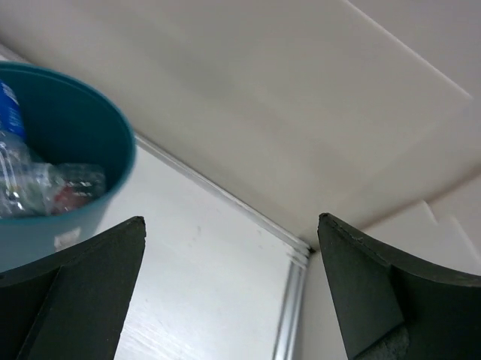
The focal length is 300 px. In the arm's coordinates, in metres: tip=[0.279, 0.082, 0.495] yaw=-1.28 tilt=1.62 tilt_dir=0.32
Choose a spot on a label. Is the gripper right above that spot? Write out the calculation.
Label: pixel (68, 239)
Going straight down, the gripper lands: below the image
Error right in the image ≈ -0.093 m
Error up in the image ≈ 0.117 m
Image right, in the arm's axes = (cos(yaw), sin(yaw)) = (cos(-1.28), sin(-1.28)) = (0.287, -0.958)
Image up, in the arm's axes = (-sin(yaw), cos(yaw)) = (0.958, 0.287)
Move = error right * image right + error up * image up = -0.093 * (0.287, -0.958) + 0.117 * (0.958, 0.287) = (0.085, 0.123) m
Goal = tip + move = (0.279, 0.082) + (0.085, 0.123) = (0.364, 0.205) m
Distance to move = sqrt(0.085^2 + 0.123^2) = 0.150 m
Lined up (within 0.02 m)? 0.150 >= 0.02, so no
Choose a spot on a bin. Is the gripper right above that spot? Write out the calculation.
Bin: pixel (74, 125)
Going straight down, the gripper lands: below the image
Error right in the image ≈ -0.154 m
Error up in the image ≈ 0.301 m
Image right, in the arm's axes = (cos(yaw), sin(yaw)) = (cos(-1.28), sin(-1.28)) = (0.287, -0.958)
Image up, in the arm's axes = (-sin(yaw), cos(yaw)) = (0.958, 0.287)
Move = error right * image right + error up * image up = -0.154 * (0.287, -0.958) + 0.301 * (0.958, 0.287) = (0.244, 0.234) m
Goal = tip + move = (0.279, 0.082) + (0.244, 0.234) = (0.523, 0.316) m
Distance to move = sqrt(0.244^2 + 0.234^2) = 0.338 m
Lined up (within 0.02 m)? 0.338 >= 0.02, so no
